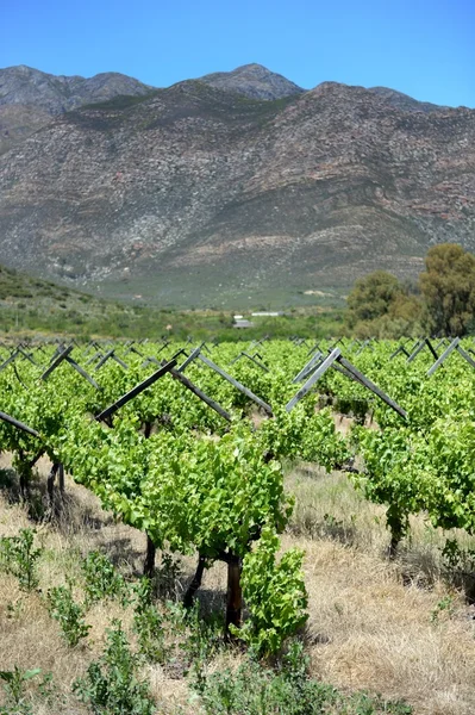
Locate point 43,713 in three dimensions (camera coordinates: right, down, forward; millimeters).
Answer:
(-1221, 2237, 4520)

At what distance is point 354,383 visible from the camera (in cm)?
1556

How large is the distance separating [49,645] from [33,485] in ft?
19.3

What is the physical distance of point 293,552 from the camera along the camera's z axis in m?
5.13

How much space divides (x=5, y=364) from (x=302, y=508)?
292 inches

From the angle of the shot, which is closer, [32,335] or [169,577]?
[169,577]

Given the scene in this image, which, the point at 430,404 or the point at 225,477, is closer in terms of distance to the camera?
the point at 225,477

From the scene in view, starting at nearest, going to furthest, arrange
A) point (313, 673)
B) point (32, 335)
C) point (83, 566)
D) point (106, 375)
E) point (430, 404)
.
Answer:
point (313, 673) < point (83, 566) < point (430, 404) < point (106, 375) < point (32, 335)

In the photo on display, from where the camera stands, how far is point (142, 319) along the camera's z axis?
2232 inches

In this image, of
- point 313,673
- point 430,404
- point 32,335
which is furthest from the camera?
point 32,335

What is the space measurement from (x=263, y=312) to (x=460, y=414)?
65577 millimetres

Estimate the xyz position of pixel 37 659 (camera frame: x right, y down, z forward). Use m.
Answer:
(-1.43, 2.16, 5.14)

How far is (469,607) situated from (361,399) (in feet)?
30.0

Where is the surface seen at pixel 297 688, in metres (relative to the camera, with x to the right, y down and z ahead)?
(0.39, 2.15, 4.66)

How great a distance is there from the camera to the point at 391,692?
4.90 metres

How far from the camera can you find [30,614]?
578 cm

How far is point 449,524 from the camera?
624 centimetres

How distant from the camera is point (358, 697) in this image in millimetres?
4695

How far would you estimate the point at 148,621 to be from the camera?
5348 millimetres

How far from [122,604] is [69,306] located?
182 ft

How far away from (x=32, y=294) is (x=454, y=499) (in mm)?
58509

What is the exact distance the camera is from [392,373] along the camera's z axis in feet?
47.4

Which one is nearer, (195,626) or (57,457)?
(195,626)
